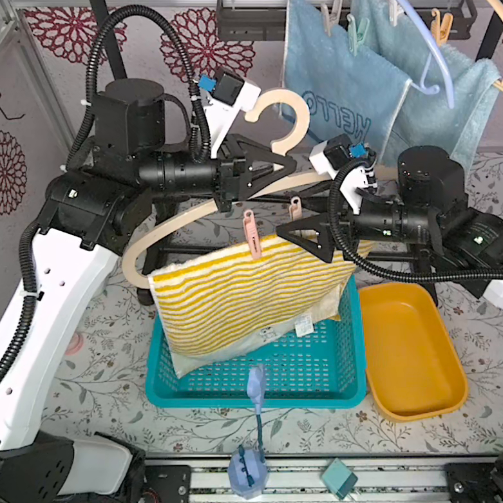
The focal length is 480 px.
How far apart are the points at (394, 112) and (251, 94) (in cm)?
25.2
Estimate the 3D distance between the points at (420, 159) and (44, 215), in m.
0.384
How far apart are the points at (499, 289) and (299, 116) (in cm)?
28.3
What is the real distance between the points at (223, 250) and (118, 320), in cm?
42.8
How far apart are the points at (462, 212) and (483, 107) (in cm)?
18.6
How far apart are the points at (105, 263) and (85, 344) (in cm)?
55.7
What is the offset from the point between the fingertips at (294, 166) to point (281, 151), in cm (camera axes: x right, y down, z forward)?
-1.6, -1.8, -1.2
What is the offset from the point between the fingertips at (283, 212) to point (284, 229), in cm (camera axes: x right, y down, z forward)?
0.1, 2.0, -3.5
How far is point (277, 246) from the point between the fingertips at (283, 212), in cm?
4.9
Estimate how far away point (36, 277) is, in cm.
42.1
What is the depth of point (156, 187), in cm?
51.3
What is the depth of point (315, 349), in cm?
91.0
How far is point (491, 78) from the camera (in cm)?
60.9
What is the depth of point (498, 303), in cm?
50.9
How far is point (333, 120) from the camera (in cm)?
81.9
